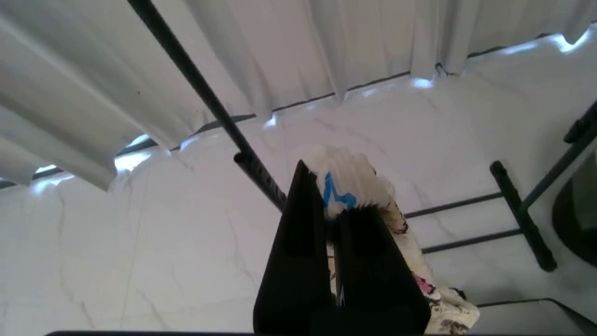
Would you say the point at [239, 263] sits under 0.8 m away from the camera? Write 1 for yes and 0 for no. 0
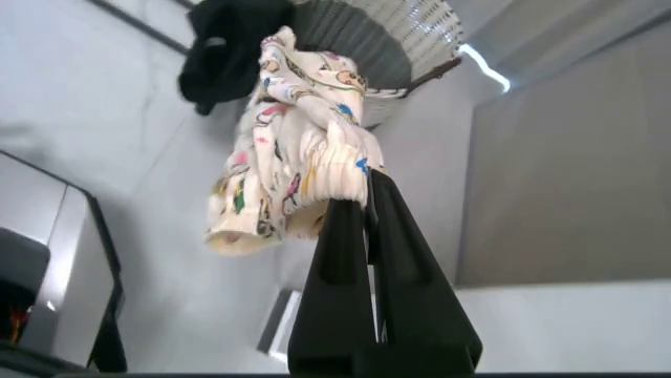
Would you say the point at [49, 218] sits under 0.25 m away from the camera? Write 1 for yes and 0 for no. 0
